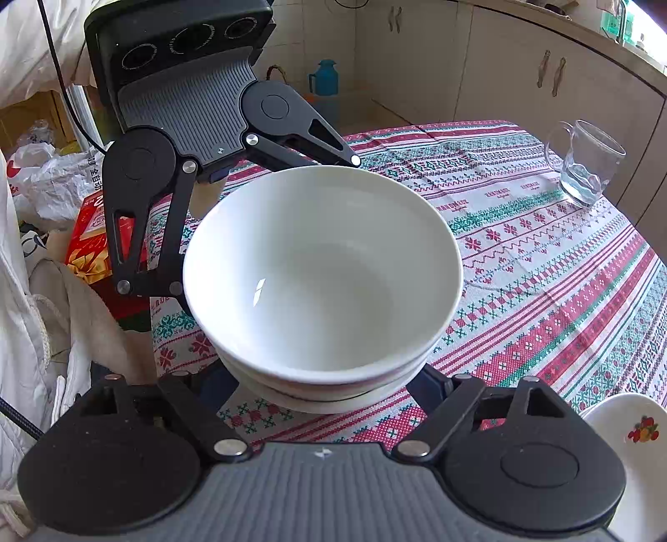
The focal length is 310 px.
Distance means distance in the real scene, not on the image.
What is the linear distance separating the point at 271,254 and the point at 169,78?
11.7cm

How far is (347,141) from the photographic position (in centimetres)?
36.3

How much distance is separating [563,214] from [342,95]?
1.504 metres

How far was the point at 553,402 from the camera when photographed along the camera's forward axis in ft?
0.219

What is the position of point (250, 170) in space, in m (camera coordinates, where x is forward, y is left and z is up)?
(0.321, 0.080, 0.128)

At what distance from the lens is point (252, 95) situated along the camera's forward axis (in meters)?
0.159

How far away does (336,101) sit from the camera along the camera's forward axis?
144.9 centimetres

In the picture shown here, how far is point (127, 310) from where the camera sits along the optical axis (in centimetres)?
45.1

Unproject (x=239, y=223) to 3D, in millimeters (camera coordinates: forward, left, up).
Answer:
(132, 36, 28)

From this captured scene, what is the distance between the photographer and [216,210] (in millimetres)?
122

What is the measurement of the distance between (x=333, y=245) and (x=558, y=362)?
188 mm

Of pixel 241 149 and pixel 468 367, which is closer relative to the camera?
pixel 241 149

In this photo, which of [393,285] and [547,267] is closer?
[393,285]

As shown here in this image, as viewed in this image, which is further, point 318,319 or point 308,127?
point 308,127

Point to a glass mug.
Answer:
(584, 163)

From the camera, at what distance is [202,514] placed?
1.48 inches

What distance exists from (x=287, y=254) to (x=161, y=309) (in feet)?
0.414

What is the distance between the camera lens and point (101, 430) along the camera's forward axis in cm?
5.2
